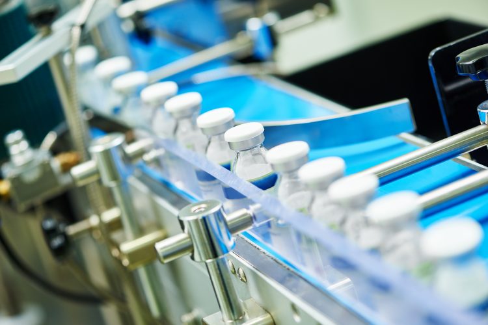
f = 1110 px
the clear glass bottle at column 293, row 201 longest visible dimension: 47 mm
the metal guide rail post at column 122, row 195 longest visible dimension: 96 mm
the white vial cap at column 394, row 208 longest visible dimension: 19 mm
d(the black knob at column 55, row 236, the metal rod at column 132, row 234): 62 mm
